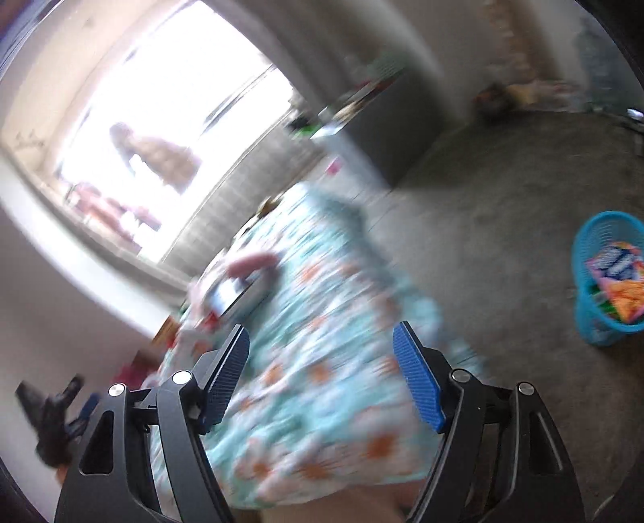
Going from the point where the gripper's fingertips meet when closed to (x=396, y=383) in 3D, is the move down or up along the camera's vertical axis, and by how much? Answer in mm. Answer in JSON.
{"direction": "down", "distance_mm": 47}

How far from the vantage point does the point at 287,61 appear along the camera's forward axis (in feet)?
3.236

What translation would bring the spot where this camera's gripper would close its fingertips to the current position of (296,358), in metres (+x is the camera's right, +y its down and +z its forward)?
(-0.024, 0.053, 0.099)

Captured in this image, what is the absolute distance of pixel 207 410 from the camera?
2.55 inches

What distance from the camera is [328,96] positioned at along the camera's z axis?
1.187 m

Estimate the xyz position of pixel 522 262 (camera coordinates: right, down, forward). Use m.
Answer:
(0.585, -0.010, 0.541)

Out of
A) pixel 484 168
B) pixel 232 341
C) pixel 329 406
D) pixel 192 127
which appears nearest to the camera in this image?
pixel 232 341

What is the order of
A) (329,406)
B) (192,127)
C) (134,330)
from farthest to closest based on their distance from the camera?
(192,127), (134,330), (329,406)

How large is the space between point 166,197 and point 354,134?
1.986 metres

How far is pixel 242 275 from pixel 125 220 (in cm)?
210.7

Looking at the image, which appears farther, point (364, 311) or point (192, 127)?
point (192, 127)

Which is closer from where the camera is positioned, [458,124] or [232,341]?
[232,341]

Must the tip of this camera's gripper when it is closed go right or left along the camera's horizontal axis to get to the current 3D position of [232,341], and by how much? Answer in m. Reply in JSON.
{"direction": "left", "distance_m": 0.040}

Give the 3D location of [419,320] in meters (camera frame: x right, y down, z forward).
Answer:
(0.101, 0.055, 0.234)

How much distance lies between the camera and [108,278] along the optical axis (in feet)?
3.539

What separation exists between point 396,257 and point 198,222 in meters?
2.095

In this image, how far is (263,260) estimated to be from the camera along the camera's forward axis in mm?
352

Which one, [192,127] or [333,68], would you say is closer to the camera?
[333,68]

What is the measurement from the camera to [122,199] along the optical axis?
1670 millimetres

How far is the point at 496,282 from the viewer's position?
58.1 cm

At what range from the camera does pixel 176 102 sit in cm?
179.0

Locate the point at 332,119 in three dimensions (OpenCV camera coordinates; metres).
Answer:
(0.061, -0.717, 1.058)

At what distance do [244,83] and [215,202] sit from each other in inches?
49.70

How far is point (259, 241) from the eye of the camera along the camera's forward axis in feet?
1.625

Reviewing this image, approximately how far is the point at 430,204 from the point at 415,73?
2.597 ft

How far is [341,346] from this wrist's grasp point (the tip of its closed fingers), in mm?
81

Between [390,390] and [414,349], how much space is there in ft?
0.274
